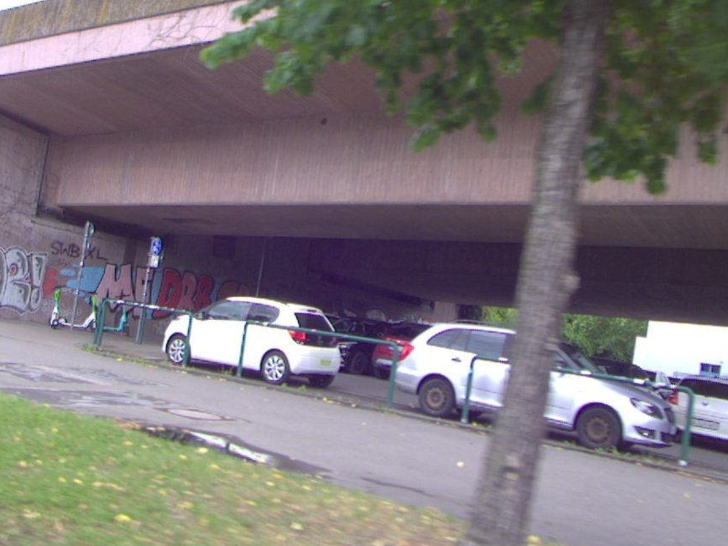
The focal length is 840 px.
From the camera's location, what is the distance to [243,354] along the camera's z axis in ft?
47.6

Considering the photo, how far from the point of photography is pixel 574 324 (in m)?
4.34

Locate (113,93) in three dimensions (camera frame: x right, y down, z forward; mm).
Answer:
(-6048, -4140, 19782)

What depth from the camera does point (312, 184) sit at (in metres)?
19.2

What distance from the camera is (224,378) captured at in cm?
1418

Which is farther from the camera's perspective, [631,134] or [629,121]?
[631,134]

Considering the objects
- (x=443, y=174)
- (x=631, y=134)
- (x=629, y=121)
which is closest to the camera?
(x=629, y=121)

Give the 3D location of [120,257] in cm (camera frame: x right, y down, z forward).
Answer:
(-781, -46, 2627)

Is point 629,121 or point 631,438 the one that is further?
point 631,438

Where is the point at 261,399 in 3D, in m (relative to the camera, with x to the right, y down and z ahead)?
(-1.53, 1.81, 12.28)

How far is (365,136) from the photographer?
61.1ft

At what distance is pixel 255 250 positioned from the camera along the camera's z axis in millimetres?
31709

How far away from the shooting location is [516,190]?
1659 cm

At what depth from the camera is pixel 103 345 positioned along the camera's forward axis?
61.8 feet

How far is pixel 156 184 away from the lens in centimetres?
2195

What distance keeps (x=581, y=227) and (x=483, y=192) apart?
1272cm

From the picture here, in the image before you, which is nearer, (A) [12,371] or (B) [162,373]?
(A) [12,371]

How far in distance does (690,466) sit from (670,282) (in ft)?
49.9

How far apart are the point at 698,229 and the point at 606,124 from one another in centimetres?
1211

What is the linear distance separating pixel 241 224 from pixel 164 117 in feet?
12.7

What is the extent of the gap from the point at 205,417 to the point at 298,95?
17.1 ft

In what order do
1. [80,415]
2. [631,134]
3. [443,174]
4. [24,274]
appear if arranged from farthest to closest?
1. [24,274]
2. [443,174]
3. [80,415]
4. [631,134]

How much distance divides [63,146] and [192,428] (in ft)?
58.5
